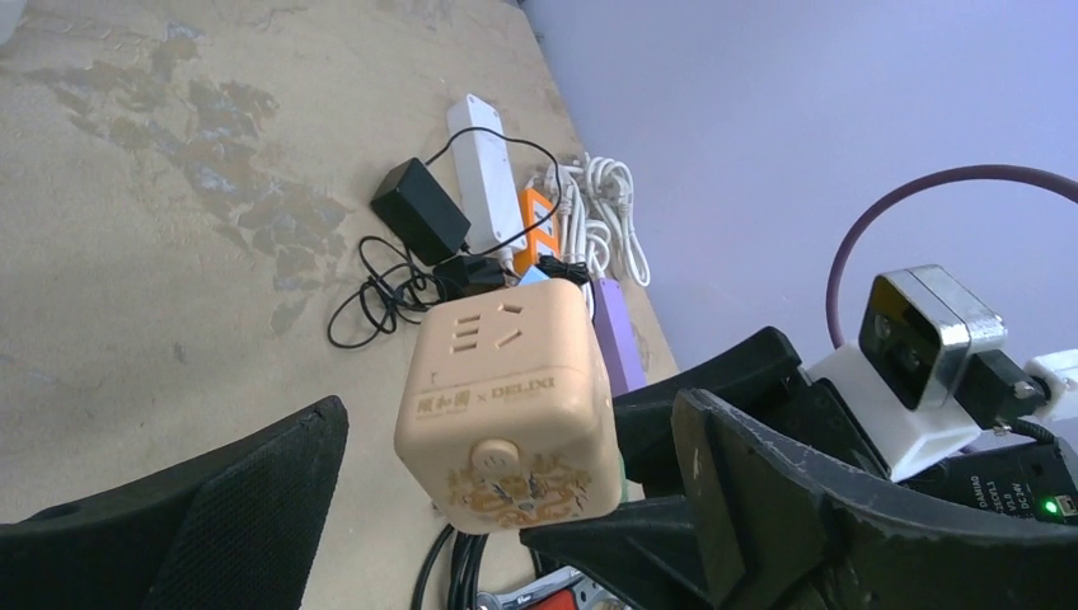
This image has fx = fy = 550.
**Question:** how wide would u say the black adapter at (417,210) is
[cm]
**Answer:** 5.1

**Question:** the white power strip at (481,151) or the beige cube socket at (506,439) nearer to camera
**Answer:** beige cube socket

**Question:** How long is the black adapter at (417,210) physically, in cm?
**Answer:** 7.7

**Question:** Could you estimate how far the black adapter at (417,210) is from the camera, in cm?
**Answer:** 41.0

